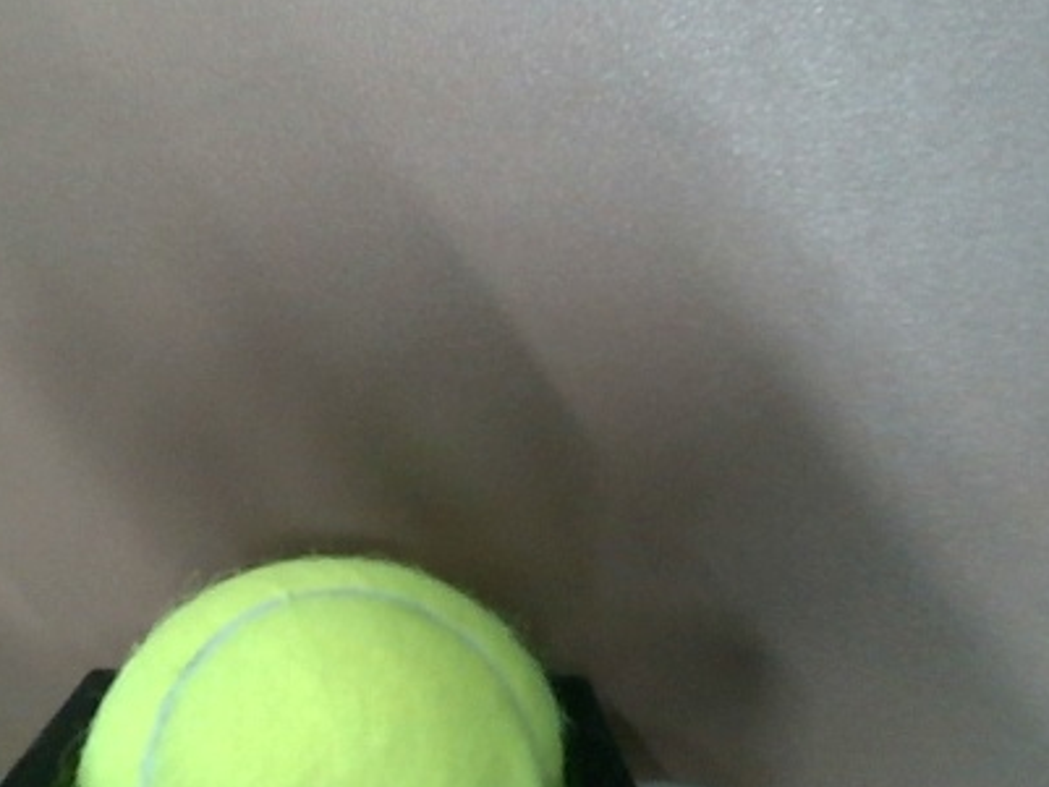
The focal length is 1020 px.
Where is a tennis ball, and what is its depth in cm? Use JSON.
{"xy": [320, 775], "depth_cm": 11.6}
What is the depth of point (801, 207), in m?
0.133
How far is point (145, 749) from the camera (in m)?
0.121
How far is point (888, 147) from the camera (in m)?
0.130
